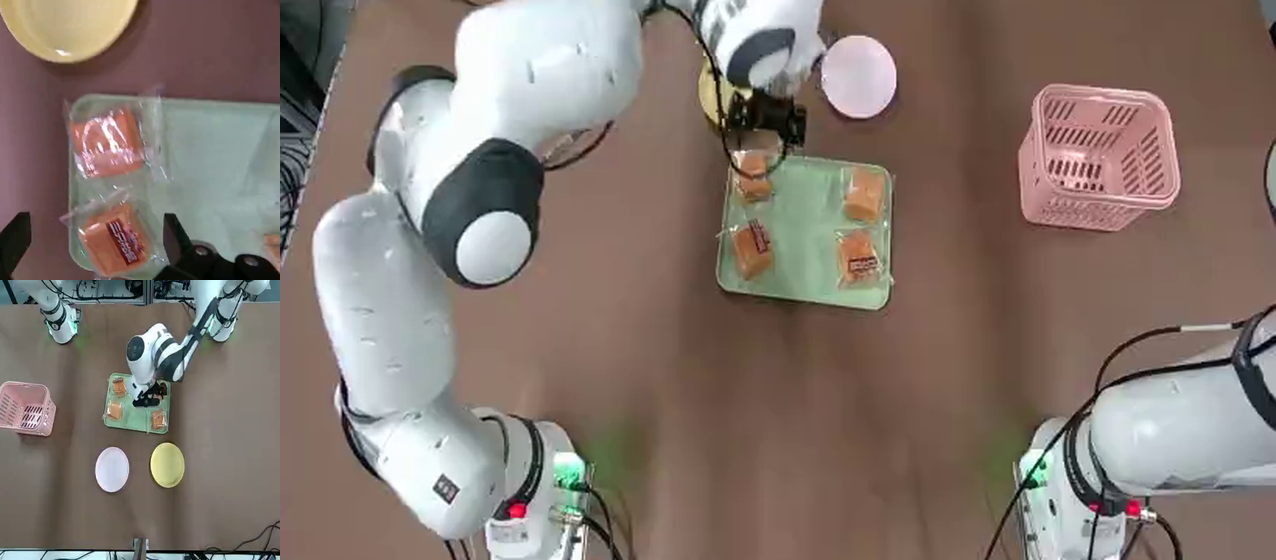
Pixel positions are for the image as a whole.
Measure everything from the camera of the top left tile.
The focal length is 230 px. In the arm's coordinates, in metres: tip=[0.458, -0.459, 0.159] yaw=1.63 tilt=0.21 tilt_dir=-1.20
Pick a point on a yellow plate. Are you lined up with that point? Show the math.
Yellow plate: pixel (69, 26)
Going straight down, the gripper lands at: (125, 167)
Error right in the picture: about -0.078 m
Error up in the picture: about 0.172 m
Picture right, in the arm's axes = (cos(yaw), sin(yaw)) = (cos(1.63), sin(1.63)) = (-0.059, 0.998)
Picture up, in the arm's axes = (-sin(yaw), cos(yaw)) = (-0.998, -0.059)
Move = error right * picture right + error up * picture up = -0.078 * (-0.059, 0.998) + 0.172 * (-0.998, -0.059) = (-0.167, -0.088) m
Goal = tip + move = (0.458, -0.459) + (-0.167, -0.088) = (0.291, -0.547) m
Distance to move = sqrt((-0.167)^2 + (-0.088)^2) = 0.189 m
Lined up (within 0.02 m)? 0.189 >= 0.02, so no
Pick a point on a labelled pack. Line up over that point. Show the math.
Labelled pack: pixel (113, 236)
Going straight down, the gripper lands at: (125, 167)
Error right in the picture: about -0.013 m
Error up in the picture: about -0.086 m
Picture right, in the arm's axes = (cos(yaw), sin(yaw)) = (cos(1.63), sin(1.63)) = (-0.059, 0.998)
Picture up, in the arm's axes = (-sin(yaw), cos(yaw)) = (-0.998, -0.059)
Move = error right * picture right + error up * picture up = -0.013 * (-0.059, 0.998) + (-0.086) * (-0.998, -0.059) = (0.087, -0.008) m
Goal = tip + move = (0.458, -0.459) + (0.087, -0.008) = (0.545, -0.467) m
Distance to move = sqrt(0.087^2 + (-0.008)^2) = 0.087 m
Lined up before moving (within 0.02 m)? 0.087 >= 0.02, so no
